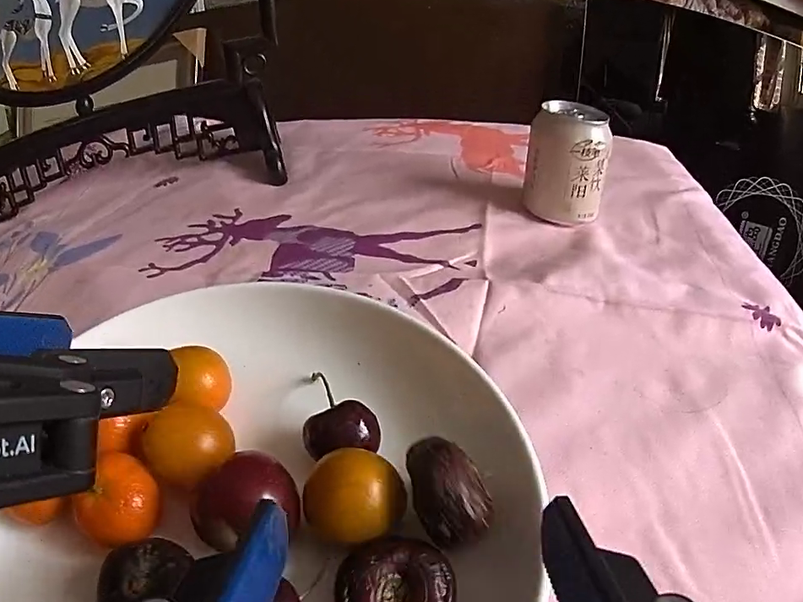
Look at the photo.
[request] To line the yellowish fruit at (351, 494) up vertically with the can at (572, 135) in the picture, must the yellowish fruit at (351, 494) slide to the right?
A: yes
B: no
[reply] A: yes
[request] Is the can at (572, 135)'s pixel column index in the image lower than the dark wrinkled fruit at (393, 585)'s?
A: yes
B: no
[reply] B: no
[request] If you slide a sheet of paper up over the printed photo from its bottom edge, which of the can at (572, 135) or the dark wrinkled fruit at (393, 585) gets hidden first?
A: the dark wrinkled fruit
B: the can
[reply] A: the dark wrinkled fruit
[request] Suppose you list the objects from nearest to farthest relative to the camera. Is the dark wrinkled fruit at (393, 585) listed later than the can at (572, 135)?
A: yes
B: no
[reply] B: no
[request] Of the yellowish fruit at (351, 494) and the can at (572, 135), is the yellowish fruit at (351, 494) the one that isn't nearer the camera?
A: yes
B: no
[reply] B: no
